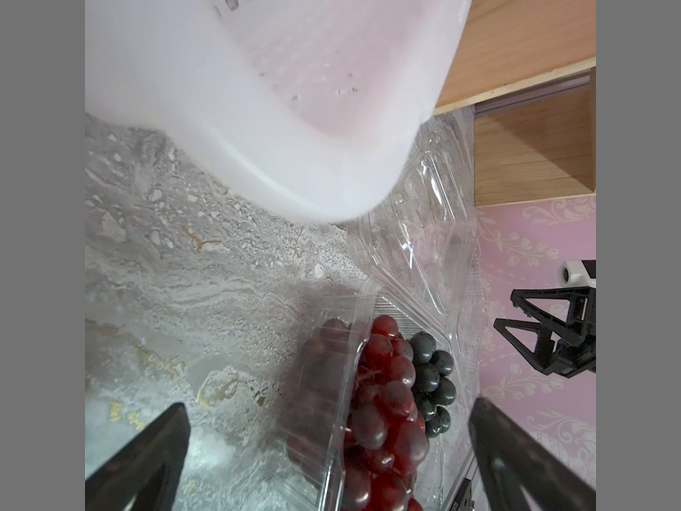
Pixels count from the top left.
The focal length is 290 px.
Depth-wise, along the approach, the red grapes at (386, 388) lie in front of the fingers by 0.041 m.
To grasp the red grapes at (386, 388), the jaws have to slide right.
